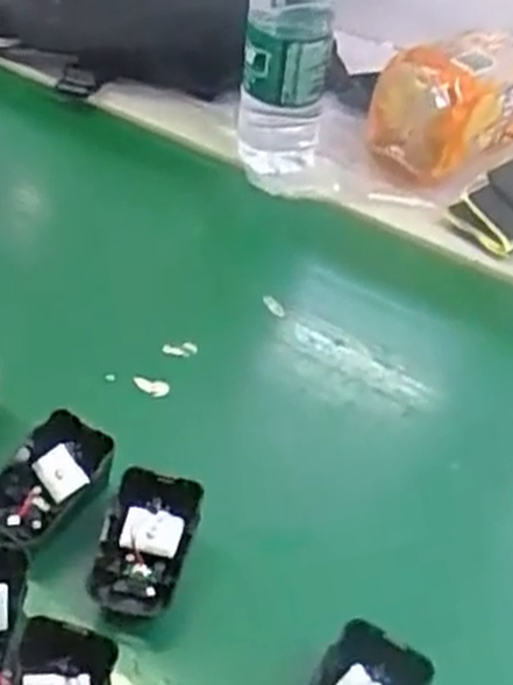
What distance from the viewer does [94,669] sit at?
39.7cm

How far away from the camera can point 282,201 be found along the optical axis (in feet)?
2.30

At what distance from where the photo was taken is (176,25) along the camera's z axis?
77.8cm

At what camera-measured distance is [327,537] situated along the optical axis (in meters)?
0.52

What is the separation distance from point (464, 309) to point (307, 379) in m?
0.12

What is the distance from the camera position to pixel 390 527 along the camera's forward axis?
0.53 m

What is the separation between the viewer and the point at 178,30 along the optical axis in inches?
30.36

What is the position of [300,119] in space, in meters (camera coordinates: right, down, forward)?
(0.034, -0.171, 0.706)

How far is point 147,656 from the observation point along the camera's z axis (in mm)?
449

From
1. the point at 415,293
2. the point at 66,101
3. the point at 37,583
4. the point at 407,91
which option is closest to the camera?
the point at 37,583

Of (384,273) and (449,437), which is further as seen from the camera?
(384,273)

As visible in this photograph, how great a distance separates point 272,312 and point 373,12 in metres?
0.85

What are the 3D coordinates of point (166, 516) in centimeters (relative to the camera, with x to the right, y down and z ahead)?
(-4.5, 8.7, 46.9)

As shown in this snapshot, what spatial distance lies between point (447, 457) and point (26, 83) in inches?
20.12

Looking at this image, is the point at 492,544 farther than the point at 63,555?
Yes

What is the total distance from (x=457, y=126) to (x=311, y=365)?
23.8cm

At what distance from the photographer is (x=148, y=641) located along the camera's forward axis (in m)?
0.45

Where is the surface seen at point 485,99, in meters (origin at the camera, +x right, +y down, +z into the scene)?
(0.173, -0.184, 0.698)

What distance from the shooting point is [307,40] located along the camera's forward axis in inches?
26.39

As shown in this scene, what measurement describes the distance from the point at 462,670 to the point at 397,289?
0.798ft

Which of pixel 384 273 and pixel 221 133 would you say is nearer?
pixel 384 273

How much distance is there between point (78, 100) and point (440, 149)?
315 mm

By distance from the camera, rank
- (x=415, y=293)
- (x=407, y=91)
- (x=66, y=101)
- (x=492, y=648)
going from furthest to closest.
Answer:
(x=66, y=101)
(x=407, y=91)
(x=415, y=293)
(x=492, y=648)
